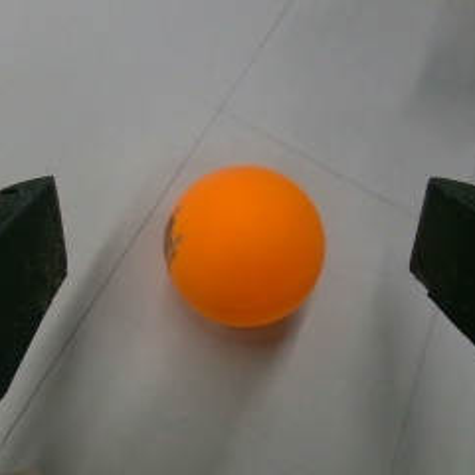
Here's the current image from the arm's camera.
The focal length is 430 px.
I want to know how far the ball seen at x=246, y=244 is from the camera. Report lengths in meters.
0.091
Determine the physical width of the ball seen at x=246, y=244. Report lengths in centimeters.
3.7
